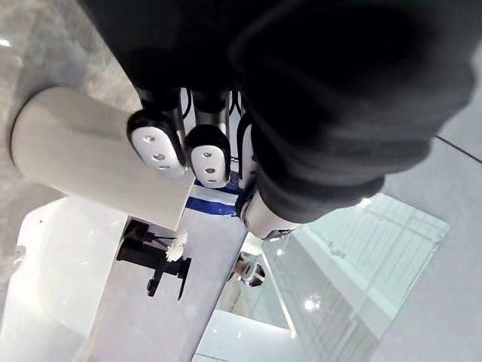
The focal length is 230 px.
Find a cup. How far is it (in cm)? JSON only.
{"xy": [83, 158], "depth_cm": 14.5}
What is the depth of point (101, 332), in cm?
64.9
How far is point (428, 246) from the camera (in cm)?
79.8
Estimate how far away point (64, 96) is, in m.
0.15
